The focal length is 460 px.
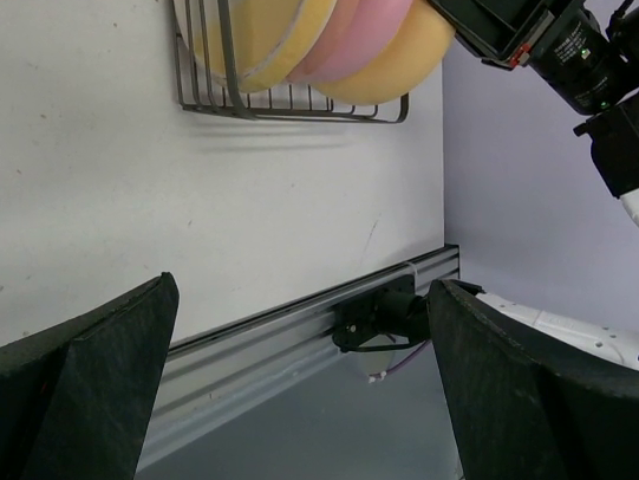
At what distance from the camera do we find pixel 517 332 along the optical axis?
9.7 centimetres

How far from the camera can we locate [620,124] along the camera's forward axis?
0.401m

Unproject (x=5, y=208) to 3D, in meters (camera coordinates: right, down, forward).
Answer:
(-0.222, -0.022, 0.324)

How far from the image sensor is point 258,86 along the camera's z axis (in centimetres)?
32.0

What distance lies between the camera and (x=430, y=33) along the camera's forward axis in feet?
1.231

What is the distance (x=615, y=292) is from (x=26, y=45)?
0.839 meters

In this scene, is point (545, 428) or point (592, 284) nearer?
point (545, 428)

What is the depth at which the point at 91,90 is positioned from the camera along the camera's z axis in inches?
14.19

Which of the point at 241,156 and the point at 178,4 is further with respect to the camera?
the point at 241,156

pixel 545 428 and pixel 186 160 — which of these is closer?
pixel 545 428

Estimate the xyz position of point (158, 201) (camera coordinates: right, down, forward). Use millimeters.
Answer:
(-144, -35, 414)

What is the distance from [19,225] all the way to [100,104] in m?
0.112

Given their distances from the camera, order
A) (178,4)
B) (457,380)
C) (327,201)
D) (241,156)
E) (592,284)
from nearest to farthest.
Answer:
1. (457,380)
2. (178,4)
3. (241,156)
4. (327,201)
5. (592,284)

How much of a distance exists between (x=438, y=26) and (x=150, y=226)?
29.9 cm

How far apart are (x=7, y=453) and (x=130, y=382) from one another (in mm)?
44

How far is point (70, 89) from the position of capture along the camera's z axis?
1.143 ft

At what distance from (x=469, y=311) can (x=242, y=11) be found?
0.274 m

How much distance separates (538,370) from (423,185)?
2.408ft

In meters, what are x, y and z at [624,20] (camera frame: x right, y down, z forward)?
(0.257, -0.185, 0.382)

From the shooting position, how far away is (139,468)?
0.421 m

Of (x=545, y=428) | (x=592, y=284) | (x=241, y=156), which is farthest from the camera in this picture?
(x=592, y=284)

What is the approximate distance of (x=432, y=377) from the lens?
0.865 meters

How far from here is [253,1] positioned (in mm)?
297
